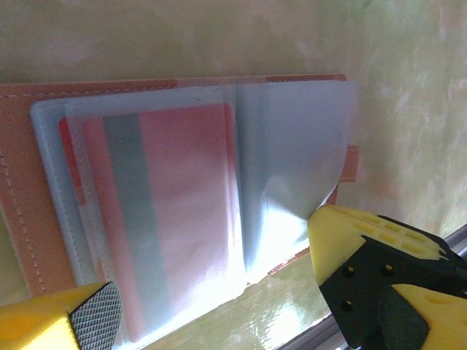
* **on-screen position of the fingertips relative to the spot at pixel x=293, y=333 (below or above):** above
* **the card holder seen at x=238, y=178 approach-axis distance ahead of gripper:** 0.05 meters
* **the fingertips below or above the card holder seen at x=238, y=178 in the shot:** below
